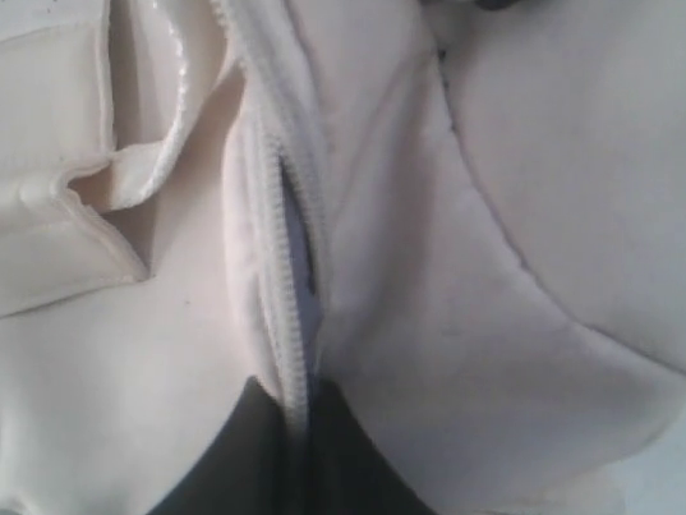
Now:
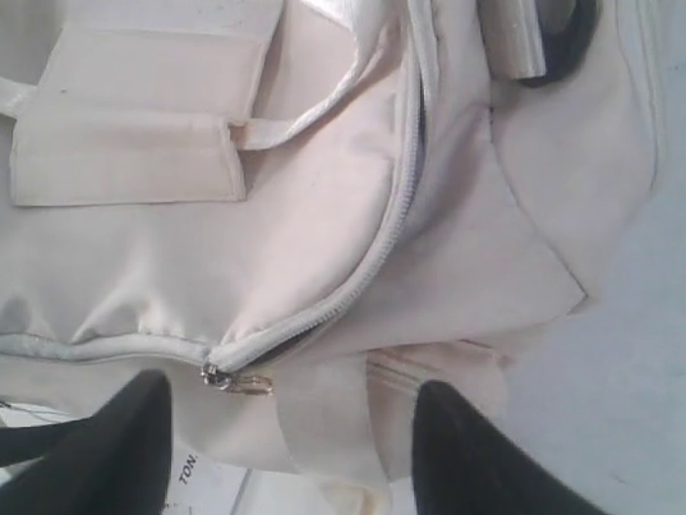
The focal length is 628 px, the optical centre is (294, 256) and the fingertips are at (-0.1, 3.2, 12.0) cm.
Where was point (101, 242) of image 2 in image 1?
out of view
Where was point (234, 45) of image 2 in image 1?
[61, 38]
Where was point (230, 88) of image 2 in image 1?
[73, 108]
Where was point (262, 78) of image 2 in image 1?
[114, 78]
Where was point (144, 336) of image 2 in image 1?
out of view
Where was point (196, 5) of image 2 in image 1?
out of view
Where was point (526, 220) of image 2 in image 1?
[543, 296]
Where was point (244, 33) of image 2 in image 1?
[69, 16]
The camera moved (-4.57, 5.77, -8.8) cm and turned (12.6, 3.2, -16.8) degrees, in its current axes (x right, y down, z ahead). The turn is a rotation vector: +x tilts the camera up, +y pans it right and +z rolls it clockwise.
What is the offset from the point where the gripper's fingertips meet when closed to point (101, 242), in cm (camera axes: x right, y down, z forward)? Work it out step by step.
Match in image 1: out of view, so can't triangulate
Estimated depth ≈ 27.8 cm
Right of the camera = (x − centre x) × depth ÷ focal length = (101 − 294) × 27.8 ÷ 628 = -8.5 cm
Down from the camera = (y − centre y) × depth ÷ focal length = (242 − 256) × 27.8 ÷ 628 = -0.6 cm
From the fingertips = (right, down, depth) − fingertips = (-8.5, -0.6, 27.8) − (-0.1, 3.2, 12.0) = (-8.4, -3.8, 15.8) cm
Would closing now pinch that exact spot? no
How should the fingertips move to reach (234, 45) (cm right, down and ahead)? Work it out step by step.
Match in image 1: (61, 38)
Lens distortion: small
With the camera's turn undone = (61, 38) rotated by (-12.6, -3.2, 16.8) degrees = (87, 120)
Parallax in x = 87 − 234 = -147 px
Pixels from centre = 87 − 294 = -207 px
Depth = (focal length × move right − pixels from centre × move ahead) ÷ parallax = (628 × (-4.57) − (-207) × (-8.8)) ÷ (-147) = (-2869.96 − 1821.6) ÷ (-147) = -4691.56 ÷ (-147) = 31.9 cm
Right of the camera = (x − centre x) × depth ÷ focal length = (234 − 294) × 31.9 ÷ 628 = -3.0 cm
Down from the camera = (y − centre y) × depth ÷ focal length = (45 − 256) × 31.9 ÷ 628 = -10.7 cm
From the fingertips = (right, down, depth) − fingertips = (-3.0, -10.7, 31.9) − (-0.1, 3.2, 12.0) = (-2.9, -13.9, 19.9) cm
Would closing now pinch that exact spot? no
